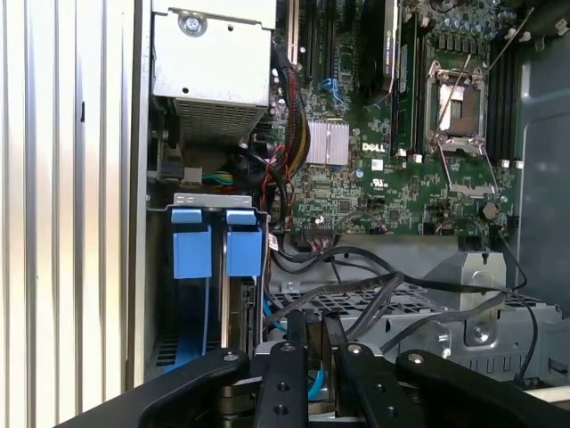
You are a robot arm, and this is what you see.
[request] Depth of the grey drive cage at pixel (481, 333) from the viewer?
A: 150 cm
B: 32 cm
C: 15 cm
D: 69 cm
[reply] B
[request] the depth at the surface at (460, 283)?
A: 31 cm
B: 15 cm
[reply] A
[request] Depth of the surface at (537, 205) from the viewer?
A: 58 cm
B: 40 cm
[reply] B
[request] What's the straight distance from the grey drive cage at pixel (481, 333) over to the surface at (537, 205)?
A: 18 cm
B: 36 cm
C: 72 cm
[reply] A
